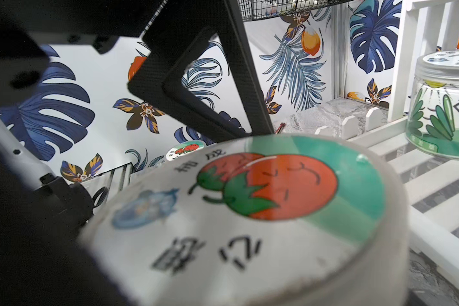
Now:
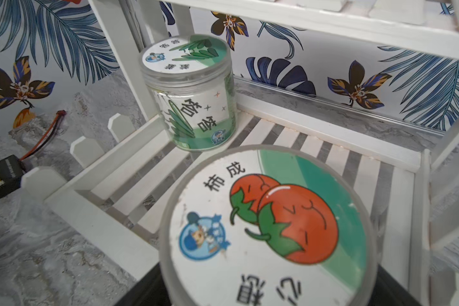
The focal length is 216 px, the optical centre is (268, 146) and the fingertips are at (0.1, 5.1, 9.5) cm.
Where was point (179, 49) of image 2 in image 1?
out of view
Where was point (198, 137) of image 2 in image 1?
[455, 141]
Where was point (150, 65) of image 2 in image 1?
[434, 63]
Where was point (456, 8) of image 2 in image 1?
out of view
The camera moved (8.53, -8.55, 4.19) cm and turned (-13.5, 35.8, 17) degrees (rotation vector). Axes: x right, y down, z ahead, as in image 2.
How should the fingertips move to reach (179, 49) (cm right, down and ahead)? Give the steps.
Match in image 1: out of view, so can't triangulate
Depth by eye ≈ 20.4 cm
Right of the camera ≈ -8.4 cm
Down from the camera ≈ -8.5 cm
From the fingertips = (right, down, depth) − fingertips = (-8.4, -8.5, 20.4) − (0.1, 5.1, 9.5) = (-8.5, -13.6, 10.9) cm
Would closing now pinch that exact spot? no
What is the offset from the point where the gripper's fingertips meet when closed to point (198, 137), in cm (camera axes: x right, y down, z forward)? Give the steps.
Match in image 1: (455, 141)
Lens distortion: small
Without the rotation = (455, 141) rotated by (13.5, -35.8, -17) degrees = (278, 69)
Disparity in x = 278 − 198 = 80 px
Pixels from centre = 278 − 268 = 10 px
Depth = (focal length × move right − pixels from centre × move ahead) / disparity = (216 × 8.53 − 10 × 4.19) / 80 = (1842.48 − 41.9) / 80 = 1800.58 / 80 = 22.5 cm
Right of the camera = (x − centre x) × depth / focal length = (198 − 268) × 22.5 / 216 = -7.3 cm
Down from the camera = (y − centre y) × depth / focal length = (137 − 146) × 22.5 / 216 = -0.9 cm
From the fingertips = (right, down, depth) − fingertips = (-7.3, -0.9, 22.5) − (0.1, 5.1, 9.5) = (-7.4, -6.0, 13.0) cm
Would closing now pinch that exact spot? no
